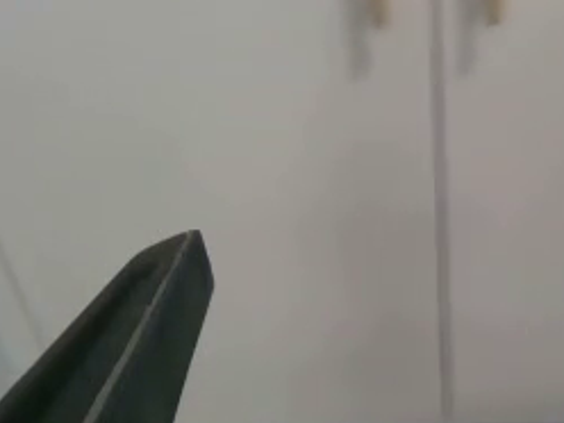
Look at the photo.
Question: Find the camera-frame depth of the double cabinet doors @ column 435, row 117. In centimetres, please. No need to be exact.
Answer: 60 centimetres

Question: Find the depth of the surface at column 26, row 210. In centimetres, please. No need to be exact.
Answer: 71 centimetres

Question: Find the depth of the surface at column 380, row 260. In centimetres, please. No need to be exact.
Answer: 68 centimetres

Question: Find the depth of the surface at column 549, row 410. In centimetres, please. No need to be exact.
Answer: 76 centimetres

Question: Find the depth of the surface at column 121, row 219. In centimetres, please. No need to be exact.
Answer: 70 centimetres

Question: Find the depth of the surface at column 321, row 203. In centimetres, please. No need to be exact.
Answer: 66 centimetres

